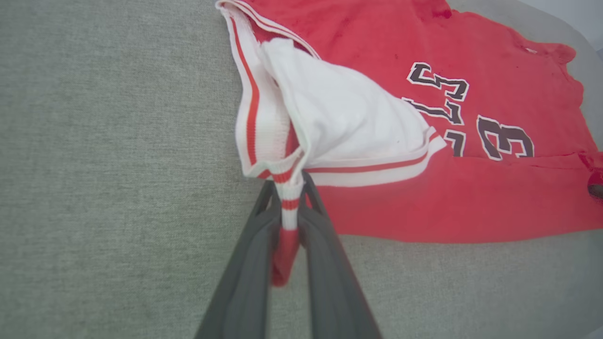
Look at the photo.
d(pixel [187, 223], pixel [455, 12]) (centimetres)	34.7
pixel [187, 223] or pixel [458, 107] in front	pixel [187, 223]
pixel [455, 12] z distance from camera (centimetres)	26.1
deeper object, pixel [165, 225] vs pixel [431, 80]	pixel [431, 80]
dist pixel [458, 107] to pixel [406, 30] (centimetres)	8.8
